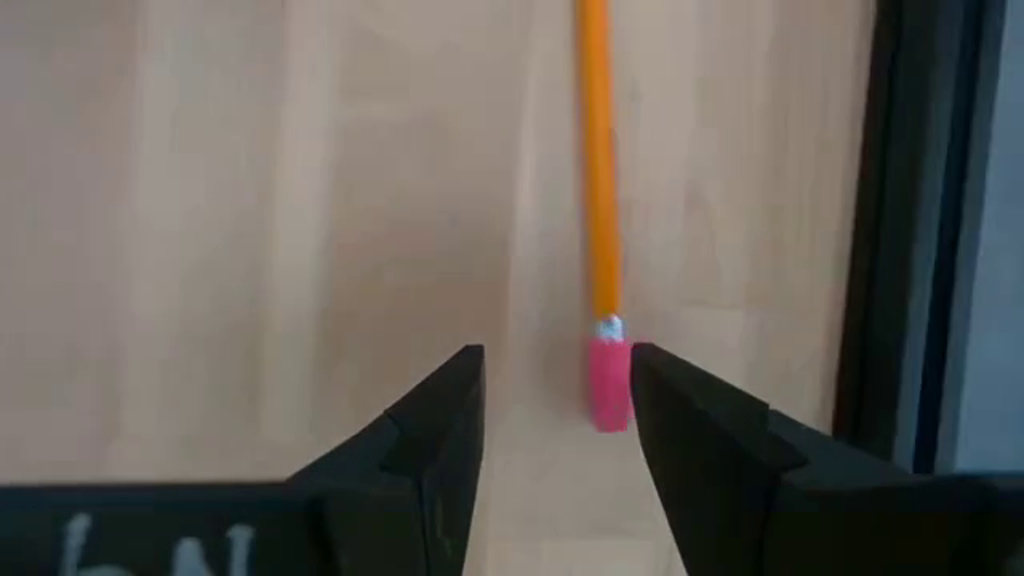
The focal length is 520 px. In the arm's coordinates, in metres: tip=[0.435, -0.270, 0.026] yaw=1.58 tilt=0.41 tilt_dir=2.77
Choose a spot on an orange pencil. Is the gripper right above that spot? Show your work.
Orange pencil: pixel (610, 346)
Where the gripper would land: (539, 362)
Gap right in the picture ≈ 0.019 m
Gap up in the picture ≈ 0.005 m
Picture right, in the arm's axes = (cos(yaw), sin(yaw)) = (cos(1.58), sin(1.58)) = (-0.009, 1.000)
Picture up, in the arm's axes = (-sin(yaw), cos(yaw)) = (-1.000, -0.009)
Move = gap right × picture right + gap up × picture up = 0.019 × (-0.009, 1.000) + 0.005 × (-1.000, -0.009) = (-0.005, 0.019) m
Goal = tip + move = (0.435, -0.270) + (-0.005, 0.019) = (0.430, -0.251) m
Length of the move = √((-0.005)² + 0.019²) = 0.01965 m
Lined up (within 0.02 m)? 0.01965 < 0.02, so yes
